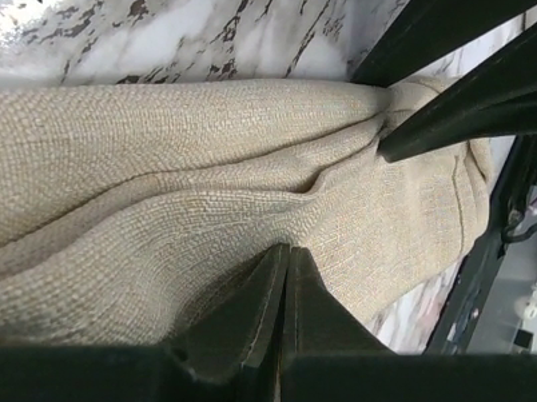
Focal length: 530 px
What lateral offset do the fingertips have to make up to be aligned with the napkin at (146, 172) (inches)? left by 0.9 in
